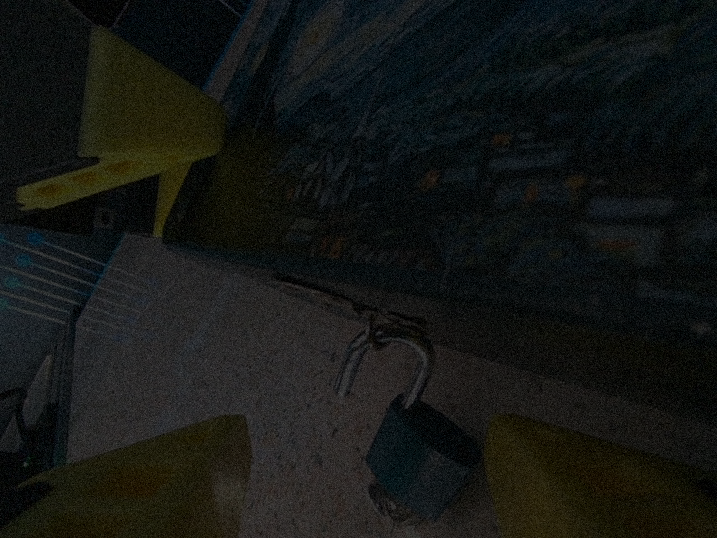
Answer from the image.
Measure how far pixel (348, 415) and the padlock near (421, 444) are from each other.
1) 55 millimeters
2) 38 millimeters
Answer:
1
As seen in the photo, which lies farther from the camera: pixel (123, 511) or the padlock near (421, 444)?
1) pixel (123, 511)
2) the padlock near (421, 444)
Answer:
2
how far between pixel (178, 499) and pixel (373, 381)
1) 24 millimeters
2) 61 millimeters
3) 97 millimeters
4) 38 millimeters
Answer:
3
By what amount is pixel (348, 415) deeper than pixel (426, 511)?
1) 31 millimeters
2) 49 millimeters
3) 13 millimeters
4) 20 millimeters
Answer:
2
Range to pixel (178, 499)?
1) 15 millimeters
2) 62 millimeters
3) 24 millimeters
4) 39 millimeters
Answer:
2
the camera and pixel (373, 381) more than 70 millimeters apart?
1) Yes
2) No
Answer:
1
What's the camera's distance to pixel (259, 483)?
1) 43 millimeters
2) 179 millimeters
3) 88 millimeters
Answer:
2
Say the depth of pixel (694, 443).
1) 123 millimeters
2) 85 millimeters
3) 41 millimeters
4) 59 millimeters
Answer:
2
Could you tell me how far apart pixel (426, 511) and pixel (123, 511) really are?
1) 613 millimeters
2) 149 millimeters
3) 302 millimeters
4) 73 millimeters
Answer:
4
